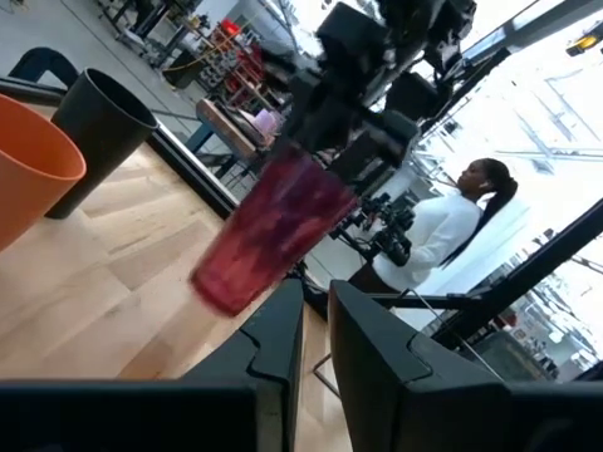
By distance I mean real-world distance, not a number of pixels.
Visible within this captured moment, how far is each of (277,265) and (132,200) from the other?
31.0 centimetres

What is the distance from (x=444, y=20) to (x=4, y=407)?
42.2cm

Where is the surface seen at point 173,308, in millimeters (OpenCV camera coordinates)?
(-135, 87, 423)

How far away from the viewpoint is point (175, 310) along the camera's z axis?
0.42 m

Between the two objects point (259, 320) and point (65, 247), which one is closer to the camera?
point (259, 320)

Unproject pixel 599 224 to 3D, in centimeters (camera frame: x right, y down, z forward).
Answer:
(49.2, -0.3, 68.7)

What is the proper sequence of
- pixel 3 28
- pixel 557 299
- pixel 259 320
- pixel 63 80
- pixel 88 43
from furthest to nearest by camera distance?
pixel 557 299, pixel 88 43, pixel 3 28, pixel 63 80, pixel 259 320

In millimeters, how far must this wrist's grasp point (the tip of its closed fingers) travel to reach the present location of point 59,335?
259

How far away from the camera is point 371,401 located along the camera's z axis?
2.85 inches

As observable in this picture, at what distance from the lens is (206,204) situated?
754 millimetres

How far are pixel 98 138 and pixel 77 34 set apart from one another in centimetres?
452.0

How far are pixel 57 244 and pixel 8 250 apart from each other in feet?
0.17

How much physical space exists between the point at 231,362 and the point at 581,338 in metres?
5.49

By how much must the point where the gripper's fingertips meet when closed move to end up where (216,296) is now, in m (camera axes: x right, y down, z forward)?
(-0.071, 0.035, 0.201)

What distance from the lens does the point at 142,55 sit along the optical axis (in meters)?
4.92

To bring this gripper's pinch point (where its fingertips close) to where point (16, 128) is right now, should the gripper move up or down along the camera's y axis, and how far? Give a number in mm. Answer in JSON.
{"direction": "up", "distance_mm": 87}

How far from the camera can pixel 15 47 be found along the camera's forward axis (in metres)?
2.72

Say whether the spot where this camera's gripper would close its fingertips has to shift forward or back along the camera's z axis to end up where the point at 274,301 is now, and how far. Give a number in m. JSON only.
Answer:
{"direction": "back", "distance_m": 0.021}

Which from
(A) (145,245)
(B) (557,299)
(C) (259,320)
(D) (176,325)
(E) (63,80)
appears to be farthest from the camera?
(B) (557,299)

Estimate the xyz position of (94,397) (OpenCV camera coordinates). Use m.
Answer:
(-0.018, 0.015, 0.034)

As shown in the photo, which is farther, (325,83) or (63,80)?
(63,80)

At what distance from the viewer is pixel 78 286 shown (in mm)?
336

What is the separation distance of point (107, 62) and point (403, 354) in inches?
185.05

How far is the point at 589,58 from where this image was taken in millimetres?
3122

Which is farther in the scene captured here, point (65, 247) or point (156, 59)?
point (156, 59)

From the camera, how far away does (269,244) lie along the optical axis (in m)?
0.29

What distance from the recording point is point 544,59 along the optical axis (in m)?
3.50
